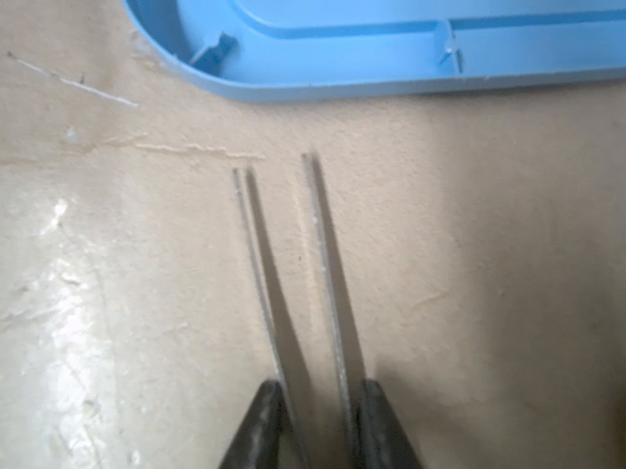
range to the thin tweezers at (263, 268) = 0.107 m
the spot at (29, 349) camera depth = 0.102 m
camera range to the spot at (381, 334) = 0.108 m
